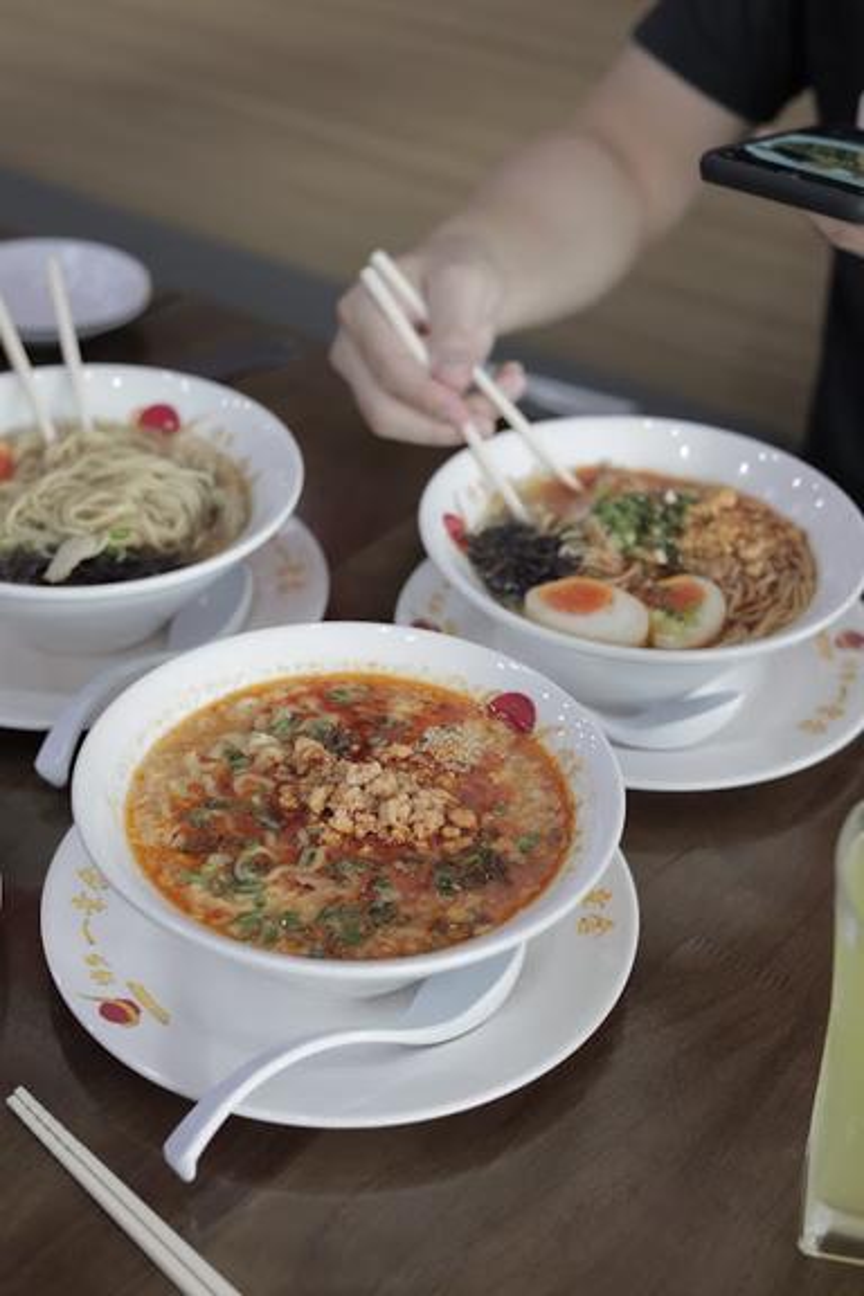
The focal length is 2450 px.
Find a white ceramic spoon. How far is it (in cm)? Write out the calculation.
Location: (410, 1027)
Edge pixels: (163, 1148), (523, 959)
Size in pixels = √((523 − 163)² + (1148 − 959)²) = 407 px
Physical size ≈ 14.3 cm
Distance = focal length × physical size ÷ size in pixels = 2450 × 14.3 ÷ 407 = 86.1 cm
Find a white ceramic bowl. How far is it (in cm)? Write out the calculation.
Location: (329, 658)
Edge pixels: (82, 761), (622, 793)
Size in pixels = √((622 − 82)² + (793 − 761)²) = 541 px
Physical size ≈ 20.5 cm
Distance = focal length × physical size ÷ size in pixels = 2450 × 20.5 ÷ 541 = 92.8 cm
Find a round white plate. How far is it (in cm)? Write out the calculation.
Location: (259, 1011)
Edge pixels: (61, 993), (597, 1024)
Size in pixels = √((597 − 61)² + (1024 − 993)²) = 537 px
Physical size ≈ 19.3 cm
Distance = focal length × physical size ÷ size in pixels = 2450 × 19.3 ÷ 537 = 88.1 cm
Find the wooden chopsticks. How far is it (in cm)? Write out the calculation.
Location: (401, 322)
Edge pixels: (370, 257), (570, 489)
Size in pixels = √((570 − 370)² + (489 − 257)²) = 306 px
Physical size ≈ 15.6 cm
Distance = focal length × physical size ÷ size in pixels = 2450 × 15.6 ÷ 306 = 124.9 cm
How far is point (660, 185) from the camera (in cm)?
155.2
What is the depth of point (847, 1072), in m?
0.798
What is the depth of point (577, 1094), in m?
0.873
